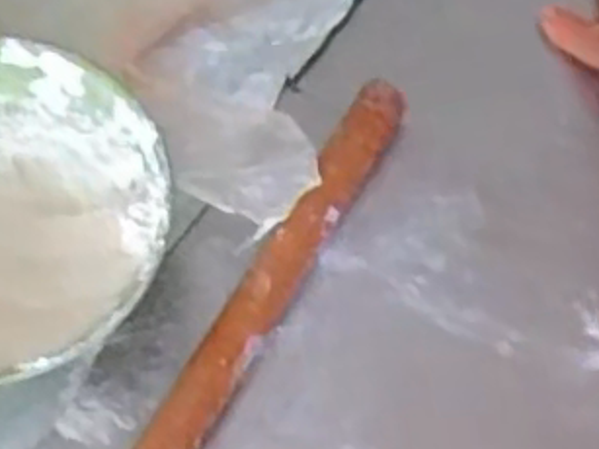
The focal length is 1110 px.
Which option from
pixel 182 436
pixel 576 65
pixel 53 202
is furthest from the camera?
pixel 576 65

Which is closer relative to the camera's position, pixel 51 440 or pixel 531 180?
pixel 51 440

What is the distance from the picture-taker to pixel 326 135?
59.6cm

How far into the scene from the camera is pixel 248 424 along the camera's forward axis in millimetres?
514

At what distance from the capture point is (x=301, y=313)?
0.546 metres

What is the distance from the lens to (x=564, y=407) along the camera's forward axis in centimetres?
52.9

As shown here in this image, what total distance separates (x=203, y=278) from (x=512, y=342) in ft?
0.515

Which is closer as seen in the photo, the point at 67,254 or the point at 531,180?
the point at 67,254

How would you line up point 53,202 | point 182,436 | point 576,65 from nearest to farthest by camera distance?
point 182,436 < point 53,202 < point 576,65

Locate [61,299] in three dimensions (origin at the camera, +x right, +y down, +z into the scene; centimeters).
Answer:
(-11.0, 3.5, 51.2)

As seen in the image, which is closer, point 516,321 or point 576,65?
point 516,321

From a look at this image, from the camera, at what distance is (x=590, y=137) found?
598 mm

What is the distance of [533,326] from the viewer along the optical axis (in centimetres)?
54.7

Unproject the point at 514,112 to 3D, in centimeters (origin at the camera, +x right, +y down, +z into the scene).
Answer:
(11.5, -6.0, 60.7)

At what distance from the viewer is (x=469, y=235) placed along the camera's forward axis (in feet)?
1.887

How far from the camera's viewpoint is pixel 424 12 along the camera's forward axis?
0.640 metres

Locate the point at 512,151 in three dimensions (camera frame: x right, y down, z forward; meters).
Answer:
(0.112, -0.038, 0.596)

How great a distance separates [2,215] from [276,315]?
5.58 inches

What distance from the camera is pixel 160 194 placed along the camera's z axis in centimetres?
50.6

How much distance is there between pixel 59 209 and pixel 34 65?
71 millimetres

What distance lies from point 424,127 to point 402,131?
1.2cm

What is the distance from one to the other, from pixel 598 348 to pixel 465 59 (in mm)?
181

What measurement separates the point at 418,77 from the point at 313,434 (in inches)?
8.36
